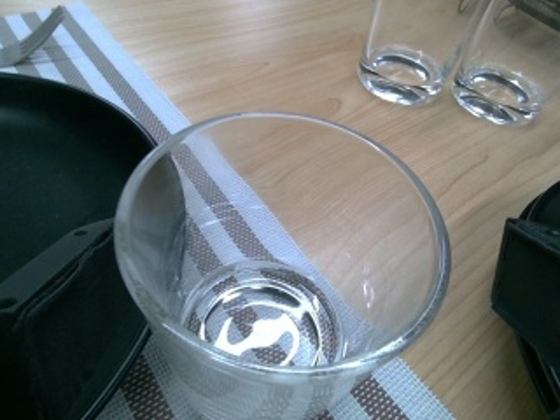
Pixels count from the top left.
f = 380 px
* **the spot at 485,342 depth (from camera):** 16.3 cm
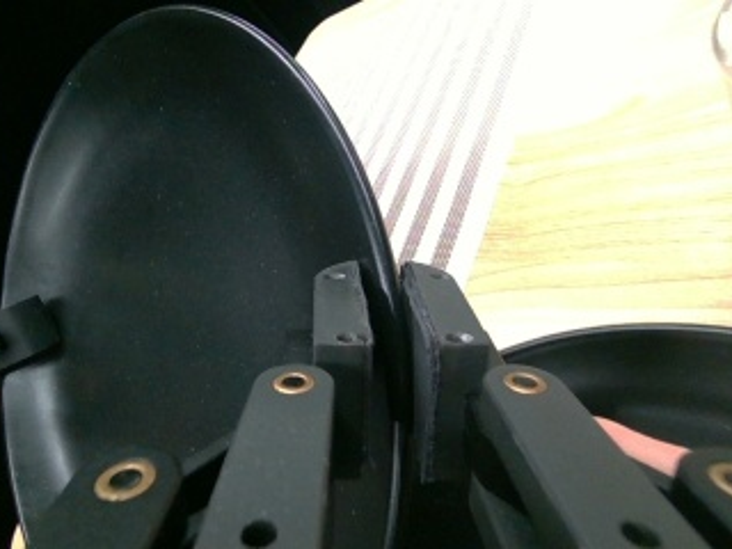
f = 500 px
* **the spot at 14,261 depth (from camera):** 23.2 cm
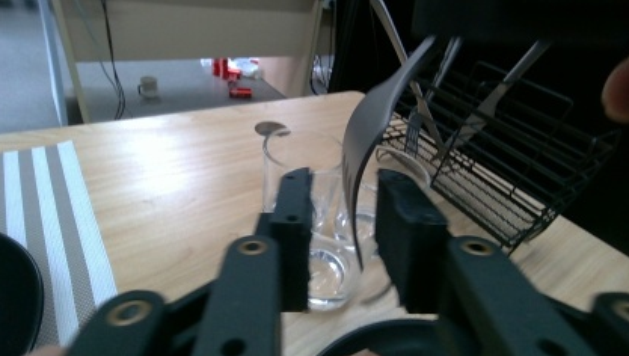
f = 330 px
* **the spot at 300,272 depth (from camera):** 8.3 cm
